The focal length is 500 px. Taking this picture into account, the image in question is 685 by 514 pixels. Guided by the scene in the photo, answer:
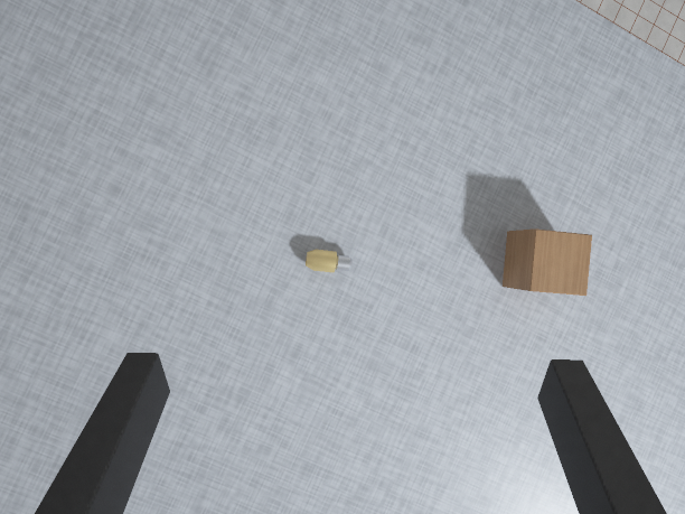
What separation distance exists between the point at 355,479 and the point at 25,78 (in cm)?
43.3

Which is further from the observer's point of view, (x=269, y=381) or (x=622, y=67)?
(x=622, y=67)

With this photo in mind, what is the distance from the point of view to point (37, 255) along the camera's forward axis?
1.327ft

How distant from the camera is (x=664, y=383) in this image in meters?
0.48

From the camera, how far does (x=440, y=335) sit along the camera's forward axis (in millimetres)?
450

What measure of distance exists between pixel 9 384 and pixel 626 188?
56.8 centimetres

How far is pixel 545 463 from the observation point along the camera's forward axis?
465 millimetres

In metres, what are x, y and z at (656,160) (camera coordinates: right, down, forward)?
(0.302, -0.092, 0.476)

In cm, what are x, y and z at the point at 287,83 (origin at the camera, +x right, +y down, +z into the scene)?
(-4.7, -14.9, 42.9)

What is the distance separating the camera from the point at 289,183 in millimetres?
430

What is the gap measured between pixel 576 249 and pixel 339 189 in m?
0.20

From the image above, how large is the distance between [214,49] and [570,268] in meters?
0.35

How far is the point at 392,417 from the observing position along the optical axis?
0.45 m

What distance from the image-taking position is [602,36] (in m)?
0.47

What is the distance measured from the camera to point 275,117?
1.404ft

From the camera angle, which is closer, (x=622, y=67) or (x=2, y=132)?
(x=2, y=132)
